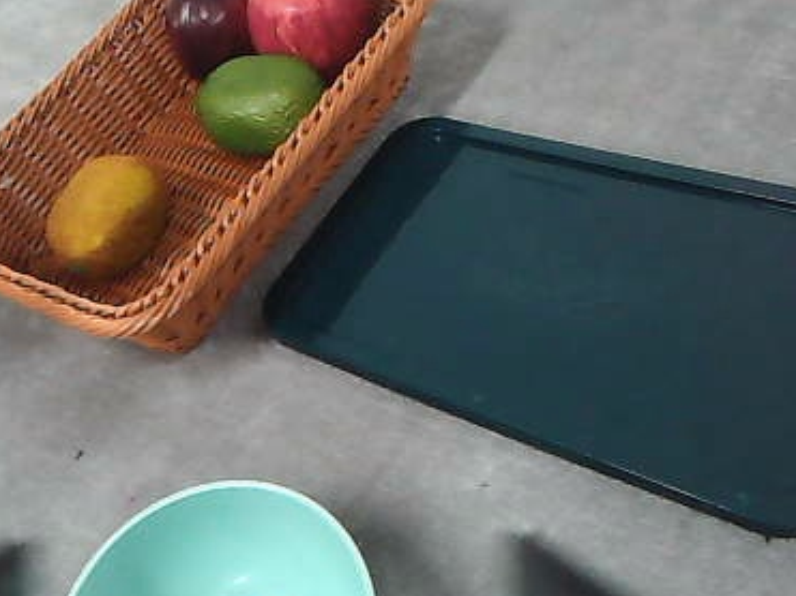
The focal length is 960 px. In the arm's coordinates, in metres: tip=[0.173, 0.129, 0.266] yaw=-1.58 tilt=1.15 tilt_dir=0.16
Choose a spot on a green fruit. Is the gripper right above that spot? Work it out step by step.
Green fruit: pixel (256, 99)
Where the gripper would land: below the picture
Gap right in the picture ≈ -0.070 m
Gap up in the picture ≈ 0.375 m
Picture right, in the arm's axes = (cos(yaw), sin(yaw)) = (cos(-1.58), sin(-1.58)) = (-0.009, -1.000)
Picture up, in the arm's axes = (-sin(yaw), cos(yaw)) = (1.000, -0.009)
Move = gap right * picture right + gap up * picture up = -0.070 * (-0.009, -1.000) + 0.375 * (1.000, -0.009) = (0.376, 0.067) m
New position = tip + move = (0.173, 0.129) + (0.376, 0.067) = (0.549, 0.196) m
Distance to move = sqrt(0.376^2 + 0.067^2) = 0.382 m
Lined up (within 0.02 m)? 0.382 >= 0.02, so no
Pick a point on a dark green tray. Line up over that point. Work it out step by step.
Dark green tray: pixel (616, 318)
Where the gripper would land: below the picture
Gap right in the picture ≈ 0.075 m
Gap up in the picture ≈ 0.232 m
Picture right, in the arm's axes = (cos(yaw), sin(yaw)) = (cos(-1.58), sin(-1.58)) = (-0.009, -1.000)
Picture up, in the arm's axes = (-sin(yaw), cos(yaw)) = (1.000, -0.009)
Move = gap right * picture right + gap up * picture up = 0.075 * (-0.009, -1.000) + 0.232 * (1.000, -0.009) = (0.231, -0.077) m
New position = tip + move = (0.173, 0.129) + (0.231, -0.077) = (0.404, 0.052) m
Distance to move = sqrt(0.231^2 + (-0.077)^2) = 0.243 m
Lined up before the move (within 0.02 m)? 0.243 >= 0.02, so no
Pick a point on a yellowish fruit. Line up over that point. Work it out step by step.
Yellowish fruit: pixel (106, 213)
Where the gripper would land: below the picture
Gap right in the picture ≈ -0.153 m
Gap up in the picture ≈ 0.320 m
Picture right, in the arm's axes = (cos(yaw), sin(yaw)) = (cos(-1.58), sin(-1.58)) = (-0.009, -1.000)
Picture up, in the arm's axes = (-sin(yaw), cos(yaw)) = (1.000, -0.009)
Move = gap right * picture right + gap up * picture up = -0.153 * (-0.009, -1.000) + 0.320 * (1.000, -0.009) = (0.321, 0.150) m
New position = tip + move = (0.173, 0.129) + (0.321, 0.150) = (0.494, 0.279) m
Distance to move = sqrt(0.321^2 + 0.150^2) = 0.354 m
Lined up before the move (within 0.02 m)? 0.354 >= 0.02, so no
